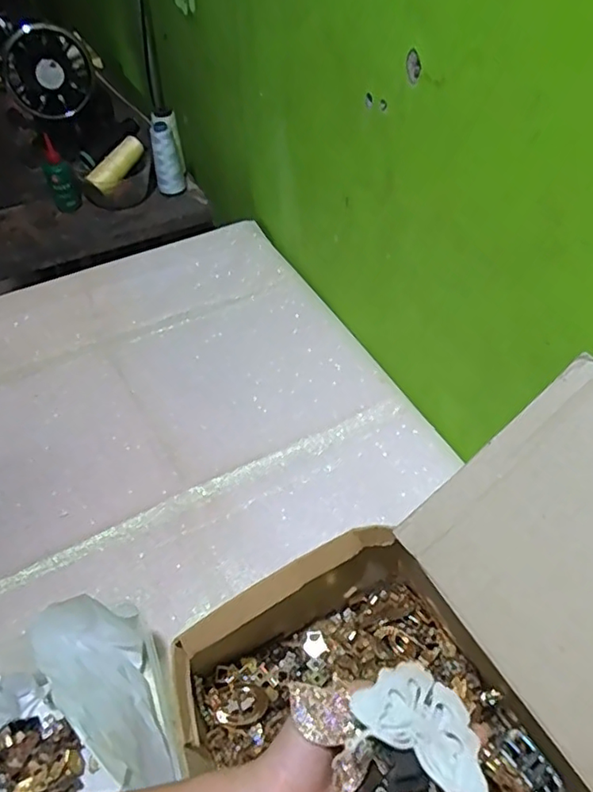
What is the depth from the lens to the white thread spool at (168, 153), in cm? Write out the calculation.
Opposite edges: (160, 112), (174, 196)
Real span parallel to the image plane: about 14.3 cm
Apparent span = sqrt((174 - 160)^2 + (196 - 112)^2) = 85 px
Focal length: about 580 px
Distance from the camera = focal length * real span / apparent span = 580 * 14.3 / 85 = 97.6 cm
